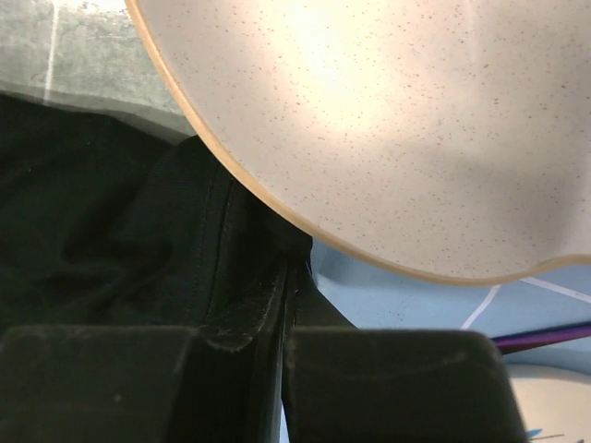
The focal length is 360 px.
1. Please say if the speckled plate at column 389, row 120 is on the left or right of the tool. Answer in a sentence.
Aligning the TCP with the speckled plate at column 389, row 120 requires a shift to the right.
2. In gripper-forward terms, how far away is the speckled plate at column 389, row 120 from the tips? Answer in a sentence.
The axial distance from the jaws to the speckled plate at column 389, row 120 is 9 mm.
